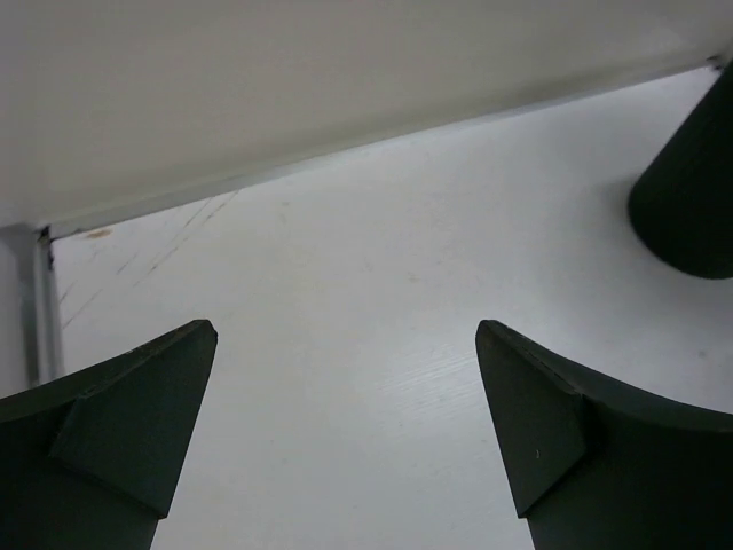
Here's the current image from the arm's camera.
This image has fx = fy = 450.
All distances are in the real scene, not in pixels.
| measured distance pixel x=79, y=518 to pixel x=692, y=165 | 63 centimeters |
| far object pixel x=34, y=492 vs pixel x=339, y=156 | pixel x=339, y=156 |
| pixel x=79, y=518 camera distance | 8 centimeters |
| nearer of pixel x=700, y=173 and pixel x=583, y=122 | pixel x=700, y=173 |
